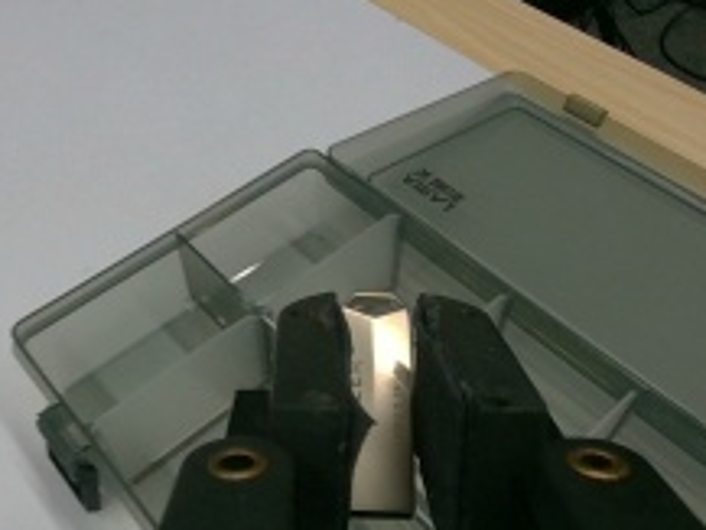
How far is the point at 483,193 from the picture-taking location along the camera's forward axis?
0.983 feet

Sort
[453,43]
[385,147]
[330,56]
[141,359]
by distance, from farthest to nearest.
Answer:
1. [453,43]
2. [330,56]
3. [385,147]
4. [141,359]

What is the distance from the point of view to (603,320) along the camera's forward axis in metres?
0.265

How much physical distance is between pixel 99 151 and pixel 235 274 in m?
0.116

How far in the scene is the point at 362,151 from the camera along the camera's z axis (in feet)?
0.966

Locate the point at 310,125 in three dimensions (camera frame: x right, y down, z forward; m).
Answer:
(-0.021, -0.068, 0.349)

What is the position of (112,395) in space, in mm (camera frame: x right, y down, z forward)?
(-85, 46, 243)

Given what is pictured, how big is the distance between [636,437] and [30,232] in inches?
9.76

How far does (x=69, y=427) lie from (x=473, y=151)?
0.206 meters

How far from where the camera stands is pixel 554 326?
0.226 m

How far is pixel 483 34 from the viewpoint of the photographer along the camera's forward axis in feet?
1.430

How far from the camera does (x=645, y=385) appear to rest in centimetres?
21.0

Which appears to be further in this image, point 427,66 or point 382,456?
point 427,66

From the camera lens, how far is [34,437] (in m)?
0.235

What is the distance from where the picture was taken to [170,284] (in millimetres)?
255

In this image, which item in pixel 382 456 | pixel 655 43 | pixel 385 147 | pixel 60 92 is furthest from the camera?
pixel 655 43

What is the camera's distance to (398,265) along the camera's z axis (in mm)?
267

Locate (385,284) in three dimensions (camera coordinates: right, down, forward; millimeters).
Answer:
(12, 8, 269)

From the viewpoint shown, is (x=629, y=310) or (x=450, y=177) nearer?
(x=629, y=310)

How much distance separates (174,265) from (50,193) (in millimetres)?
100

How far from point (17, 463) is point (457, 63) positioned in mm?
286

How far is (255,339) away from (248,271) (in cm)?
5.0

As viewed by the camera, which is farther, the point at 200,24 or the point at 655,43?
the point at 655,43
